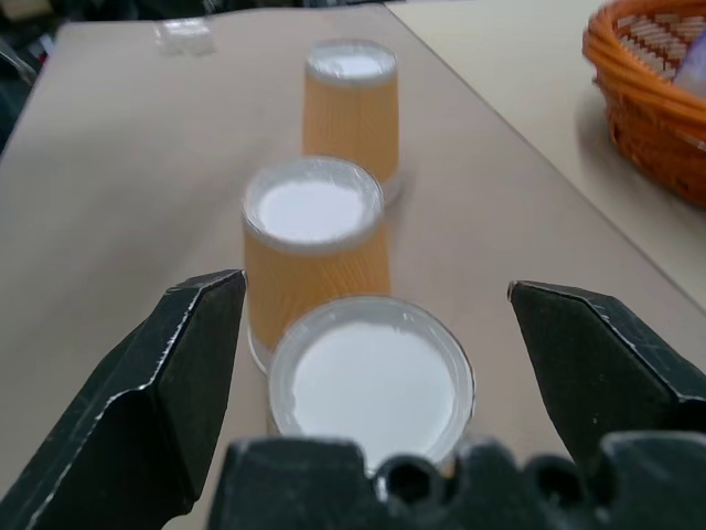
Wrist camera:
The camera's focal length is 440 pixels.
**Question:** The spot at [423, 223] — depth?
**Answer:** 28.1 centimetres

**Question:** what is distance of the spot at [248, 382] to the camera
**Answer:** 20.1 centimetres

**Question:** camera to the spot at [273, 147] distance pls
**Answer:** 34.0 centimetres

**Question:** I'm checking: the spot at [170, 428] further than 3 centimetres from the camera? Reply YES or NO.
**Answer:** YES

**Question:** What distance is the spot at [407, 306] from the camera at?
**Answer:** 12.5 centimetres

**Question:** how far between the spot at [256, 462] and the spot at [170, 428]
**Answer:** 1.8 centimetres

